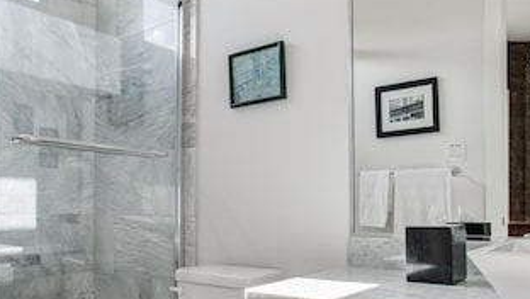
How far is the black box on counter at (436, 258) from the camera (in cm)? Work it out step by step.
Opposite edges: (404, 254), (467, 254)
Real size ≈ 18.0 cm
Apparent size = 467 − 404 = 63 px
Focal length ≈ 470 px
Depth = focal length × real size ÷ apparent size = 470 × 18.0 ÷ 63 = 134.3 cm
